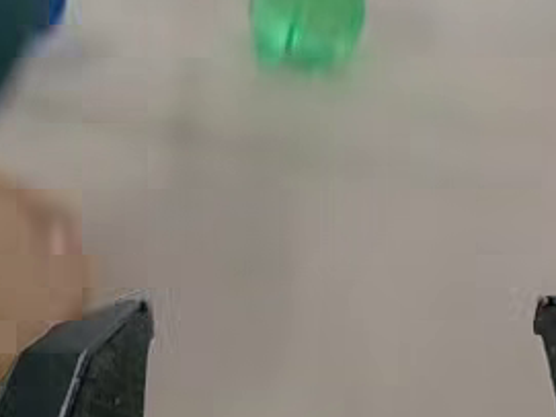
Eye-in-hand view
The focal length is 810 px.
> Work out which of point (124, 415) and point (191, 144) is closer to the camera.
point (124, 415)
> Taking depth into account, what's the distance between point (327, 21) and point (124, 415)? Measure in inches. Number only.
14.7
> Point (78, 411) — depth? Measure in inches. Number only.
2.7
> What's the camera's distance to point (327, 21)? Measure in inches. Number only.
17.1
> How long would a straight line from point (191, 144) to point (181, 134) be? Measure in inches. Number only.
0.5
> Checking: how far is point (181, 134) from my camera right now? Measure in inches. Number only.
14.7
